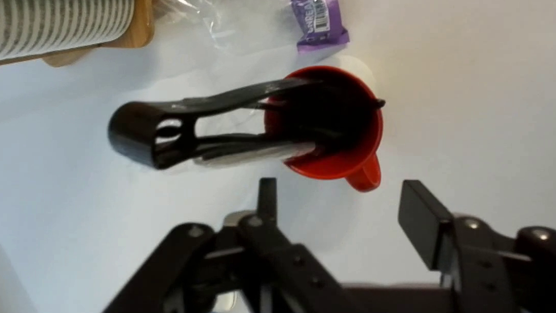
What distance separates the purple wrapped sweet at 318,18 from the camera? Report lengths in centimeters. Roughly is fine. 33 centimeters
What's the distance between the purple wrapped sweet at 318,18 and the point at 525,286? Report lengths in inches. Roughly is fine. 11 inches
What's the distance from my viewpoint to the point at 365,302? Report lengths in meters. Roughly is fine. 0.09 meters
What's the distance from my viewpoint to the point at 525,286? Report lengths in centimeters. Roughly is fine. 12 centimeters
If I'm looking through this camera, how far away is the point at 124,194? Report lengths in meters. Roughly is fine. 0.50 meters
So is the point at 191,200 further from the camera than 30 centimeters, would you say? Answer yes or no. Yes
